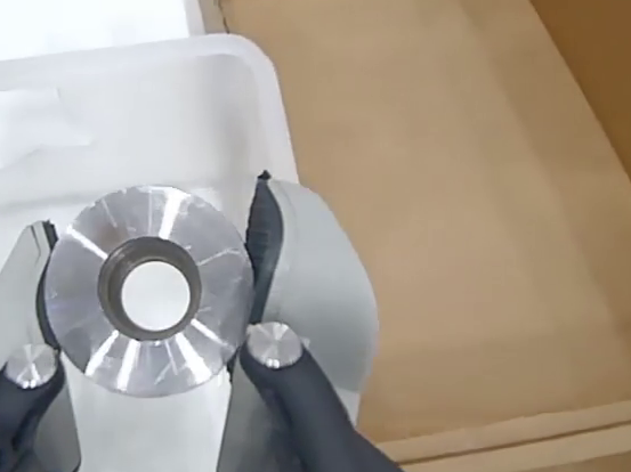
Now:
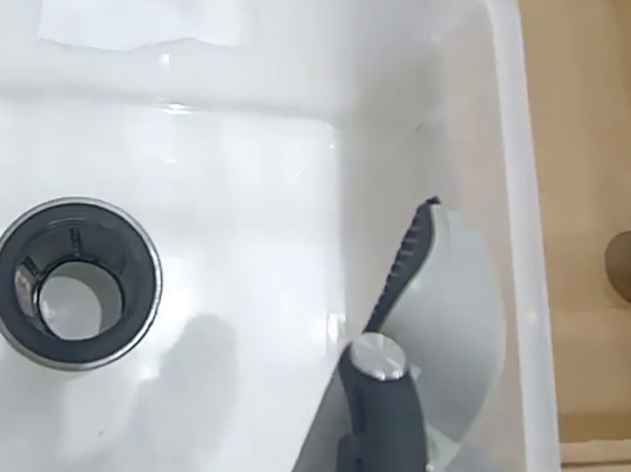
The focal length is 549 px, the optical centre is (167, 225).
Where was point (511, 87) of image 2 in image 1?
[276, 121]
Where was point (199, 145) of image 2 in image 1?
hidden
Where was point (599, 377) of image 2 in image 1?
[532, 373]
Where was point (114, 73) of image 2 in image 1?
[8, 187]
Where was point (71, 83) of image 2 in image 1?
out of view
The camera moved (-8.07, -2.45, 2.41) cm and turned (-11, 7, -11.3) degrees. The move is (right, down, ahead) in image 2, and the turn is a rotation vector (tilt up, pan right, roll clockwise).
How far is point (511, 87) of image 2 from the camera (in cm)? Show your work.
In image 1: (276, 121)
Lens distortion: too large to triangulate
Depth by eye ≈ 16.2 cm
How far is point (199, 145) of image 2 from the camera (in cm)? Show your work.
In image 1: hidden, so can't triangulate
Depth by eye ≈ 24.9 cm
